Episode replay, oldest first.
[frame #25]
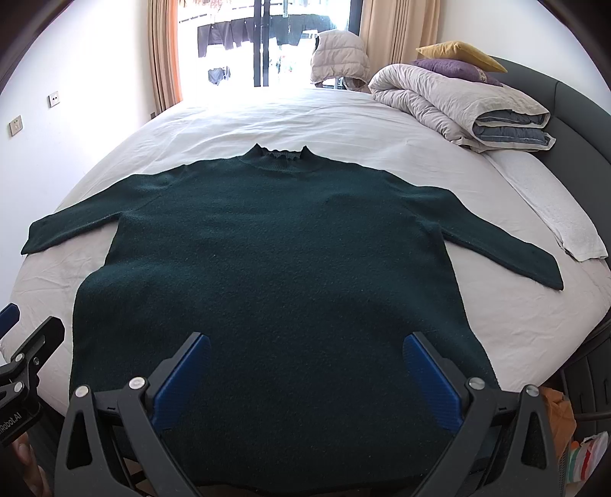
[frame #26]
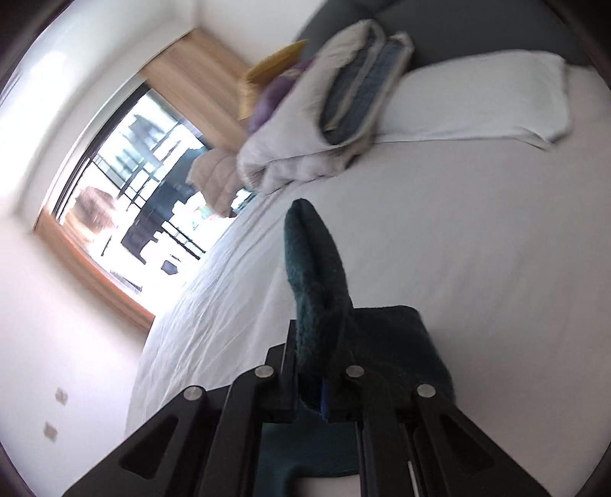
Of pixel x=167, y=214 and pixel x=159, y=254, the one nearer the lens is pixel x=167, y=214.
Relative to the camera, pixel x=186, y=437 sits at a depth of 4.4 cm.
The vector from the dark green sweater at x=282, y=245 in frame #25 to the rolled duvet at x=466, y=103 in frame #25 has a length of 98.2 cm.
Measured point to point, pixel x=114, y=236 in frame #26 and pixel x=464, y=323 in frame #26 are 399.8 cm apart.
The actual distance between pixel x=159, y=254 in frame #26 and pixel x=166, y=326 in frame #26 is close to 308.5 cm.
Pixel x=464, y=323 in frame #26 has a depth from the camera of 19.0 cm.
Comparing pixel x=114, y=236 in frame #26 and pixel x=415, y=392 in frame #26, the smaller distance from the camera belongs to pixel x=415, y=392 in frame #26.
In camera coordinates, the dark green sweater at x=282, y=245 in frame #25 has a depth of 28.0 cm.
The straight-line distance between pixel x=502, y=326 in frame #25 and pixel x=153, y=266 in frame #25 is 45.2 cm.
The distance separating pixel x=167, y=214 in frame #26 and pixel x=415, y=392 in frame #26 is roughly 306.2 cm.
